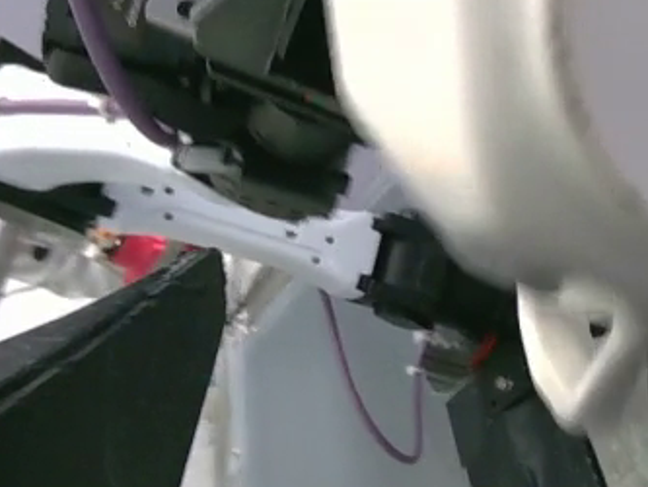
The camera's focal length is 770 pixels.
The distance from the camera to the surface at x=228, y=12 is 0.174 metres.
The surface at x=436, y=404 is at a depth of 0.713 metres.
The camera's distance to the surface at x=176, y=43 is greater than its distance to the surface at x=216, y=49 by 0.080 metres.
